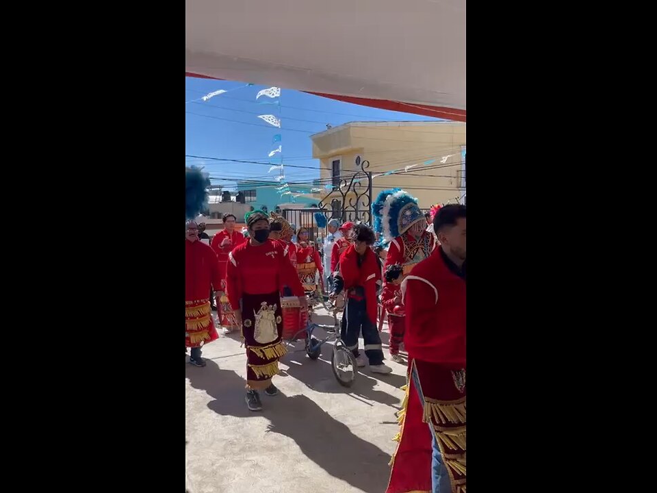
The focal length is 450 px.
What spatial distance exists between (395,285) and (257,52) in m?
3.35

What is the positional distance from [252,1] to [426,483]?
244cm

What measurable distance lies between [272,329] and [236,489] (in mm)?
1687

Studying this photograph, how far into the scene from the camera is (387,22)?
2.01 metres

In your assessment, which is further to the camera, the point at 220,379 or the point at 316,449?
the point at 220,379

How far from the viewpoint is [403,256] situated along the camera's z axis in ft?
15.8

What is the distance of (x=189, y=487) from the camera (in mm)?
3004

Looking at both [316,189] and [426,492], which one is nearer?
[426,492]

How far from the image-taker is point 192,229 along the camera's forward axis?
17.2ft

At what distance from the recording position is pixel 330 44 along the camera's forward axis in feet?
7.31

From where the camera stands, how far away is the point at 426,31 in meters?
2.12

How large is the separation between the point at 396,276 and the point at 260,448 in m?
1.78

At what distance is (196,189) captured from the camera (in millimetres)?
4305

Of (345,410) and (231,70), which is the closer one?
(231,70)

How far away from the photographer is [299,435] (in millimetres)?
3690

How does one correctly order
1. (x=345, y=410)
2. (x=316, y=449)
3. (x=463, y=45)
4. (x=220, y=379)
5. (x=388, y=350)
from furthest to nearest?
1. (x=388, y=350)
2. (x=220, y=379)
3. (x=345, y=410)
4. (x=316, y=449)
5. (x=463, y=45)

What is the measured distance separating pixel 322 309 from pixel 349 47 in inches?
295

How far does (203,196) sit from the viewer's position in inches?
174

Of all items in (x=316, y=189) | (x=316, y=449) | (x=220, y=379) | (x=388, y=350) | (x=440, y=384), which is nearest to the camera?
(x=440, y=384)

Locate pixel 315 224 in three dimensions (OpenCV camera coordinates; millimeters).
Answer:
(-433, -721, 14435)

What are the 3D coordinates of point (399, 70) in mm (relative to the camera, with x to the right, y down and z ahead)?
(433, -1076, 2723)

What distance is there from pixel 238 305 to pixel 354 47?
2883 millimetres

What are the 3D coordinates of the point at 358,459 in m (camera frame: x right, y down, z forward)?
(0.22, 1.57, 3.29)
